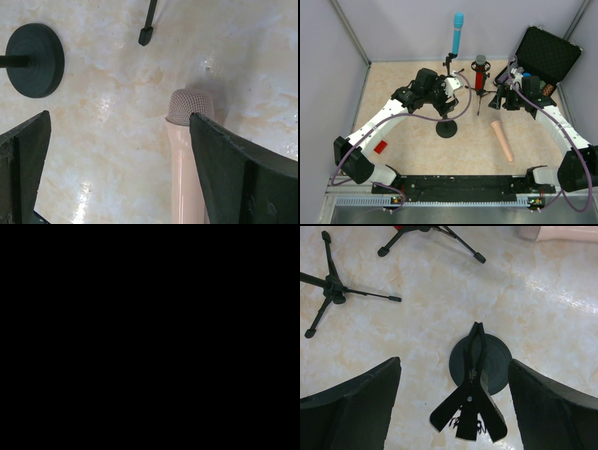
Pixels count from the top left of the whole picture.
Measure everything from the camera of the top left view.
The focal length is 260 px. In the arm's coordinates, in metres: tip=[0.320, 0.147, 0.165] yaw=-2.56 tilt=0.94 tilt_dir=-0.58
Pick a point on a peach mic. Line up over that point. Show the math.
Peach mic: at (187, 170)
Spot straight below the gripper: (176, 99)
Gap right in the image ~ 0.009 m
Gap up in the image ~ -0.070 m
Image right, in the arm's axes = (cos(yaw), sin(yaw)) = (cos(-2.56), sin(-2.56)) = (-0.836, -0.549)
Image up, in the arm's axes = (-sin(yaw), cos(yaw)) = (0.549, -0.836)
Move = gap right * image right + gap up * image up = 0.009 * (-0.836, -0.549) + (-0.070) * (0.549, -0.836) = (-0.046, 0.054) m
Target = tip + move = (0.320, 0.147) + (-0.046, 0.054) = (0.274, 0.201) m
Length of the move = sqrt((-0.046)**2 + 0.054**2) = 0.071 m
Lined up before moving (within 0.02 m)? 0.071 >= 0.02, so no
